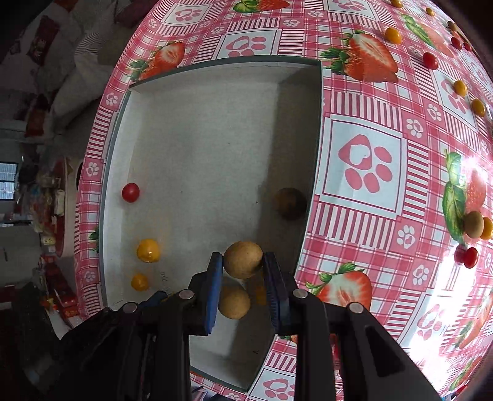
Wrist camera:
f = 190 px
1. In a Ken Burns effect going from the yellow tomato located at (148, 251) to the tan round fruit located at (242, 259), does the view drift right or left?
right
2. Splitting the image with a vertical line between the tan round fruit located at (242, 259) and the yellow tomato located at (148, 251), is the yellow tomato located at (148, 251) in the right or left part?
left
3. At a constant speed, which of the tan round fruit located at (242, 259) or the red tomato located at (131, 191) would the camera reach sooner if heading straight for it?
the tan round fruit
